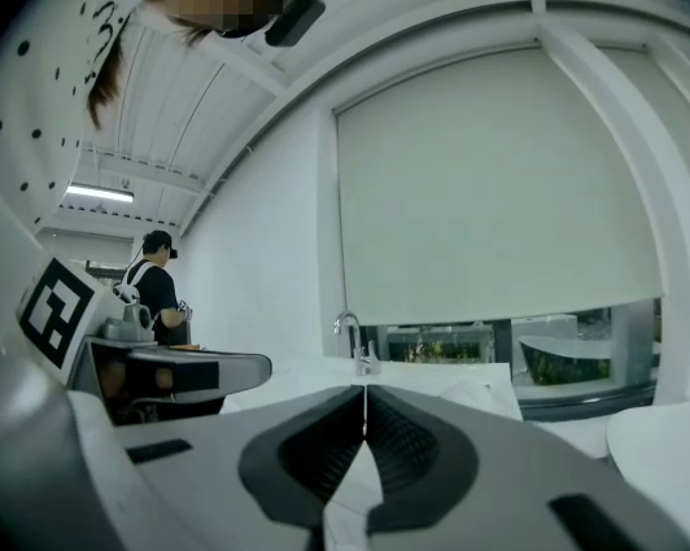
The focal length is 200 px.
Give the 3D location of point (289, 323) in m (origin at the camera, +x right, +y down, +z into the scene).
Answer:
(-0.312, 0.266, 1.073)

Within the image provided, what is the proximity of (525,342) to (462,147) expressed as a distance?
1.335 metres

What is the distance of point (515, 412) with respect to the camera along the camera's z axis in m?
0.253

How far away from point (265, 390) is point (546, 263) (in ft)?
3.785

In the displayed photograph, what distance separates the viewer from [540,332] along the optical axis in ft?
3.092

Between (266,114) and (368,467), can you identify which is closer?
(368,467)

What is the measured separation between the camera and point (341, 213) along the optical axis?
1.152 meters

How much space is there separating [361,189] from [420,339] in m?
1.136

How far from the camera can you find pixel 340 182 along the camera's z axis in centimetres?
118.9

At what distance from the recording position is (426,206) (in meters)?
0.843

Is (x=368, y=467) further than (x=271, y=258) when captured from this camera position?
No

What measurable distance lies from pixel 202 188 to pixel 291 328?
2.508 metres

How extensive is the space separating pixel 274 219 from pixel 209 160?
1.722m

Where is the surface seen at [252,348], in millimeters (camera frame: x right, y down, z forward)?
(-686, 520, 1331)

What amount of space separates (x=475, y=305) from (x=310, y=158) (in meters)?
1.210

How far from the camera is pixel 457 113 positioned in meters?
0.765

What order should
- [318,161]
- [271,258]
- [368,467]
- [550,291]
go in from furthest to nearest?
1. [271,258]
2. [318,161]
3. [550,291]
4. [368,467]

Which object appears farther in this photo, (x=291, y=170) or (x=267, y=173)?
(x=267, y=173)

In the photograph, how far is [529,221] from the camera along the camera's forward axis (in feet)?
1.857

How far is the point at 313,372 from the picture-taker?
803mm

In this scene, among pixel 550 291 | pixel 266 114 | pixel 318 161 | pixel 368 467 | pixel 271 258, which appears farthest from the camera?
pixel 266 114

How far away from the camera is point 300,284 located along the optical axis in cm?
104.3

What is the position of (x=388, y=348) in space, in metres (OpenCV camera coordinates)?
(0.331, 0.565, 1.432)
